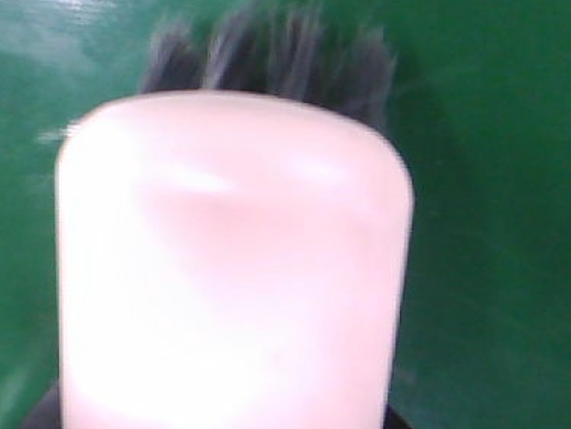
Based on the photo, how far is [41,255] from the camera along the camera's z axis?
149 millimetres

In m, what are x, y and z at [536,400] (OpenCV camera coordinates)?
(0.052, 0.039, 0.162)

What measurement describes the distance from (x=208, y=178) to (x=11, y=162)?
0.248 feet

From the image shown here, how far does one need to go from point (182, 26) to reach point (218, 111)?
5.3cm

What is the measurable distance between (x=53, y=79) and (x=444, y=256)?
0.271ft

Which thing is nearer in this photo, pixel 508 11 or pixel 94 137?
pixel 94 137

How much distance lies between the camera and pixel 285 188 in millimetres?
83

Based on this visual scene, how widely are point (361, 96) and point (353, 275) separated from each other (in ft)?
0.191

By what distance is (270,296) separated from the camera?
0.084 meters

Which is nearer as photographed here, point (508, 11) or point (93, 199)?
point (93, 199)

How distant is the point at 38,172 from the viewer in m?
0.143

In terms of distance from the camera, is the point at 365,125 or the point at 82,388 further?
the point at 365,125

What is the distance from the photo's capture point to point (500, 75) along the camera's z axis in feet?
0.457

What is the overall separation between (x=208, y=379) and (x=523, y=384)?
9.7 cm

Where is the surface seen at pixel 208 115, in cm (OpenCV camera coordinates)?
(-0.9, -1.1, 8.6)

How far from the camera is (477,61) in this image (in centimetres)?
13.8

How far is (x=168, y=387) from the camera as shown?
86 mm

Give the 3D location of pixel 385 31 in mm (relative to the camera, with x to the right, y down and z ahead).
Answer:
(17, -32, 136)

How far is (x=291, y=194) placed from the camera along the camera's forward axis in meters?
0.083

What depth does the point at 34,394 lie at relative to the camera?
160 millimetres

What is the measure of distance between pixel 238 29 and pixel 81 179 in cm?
5.7
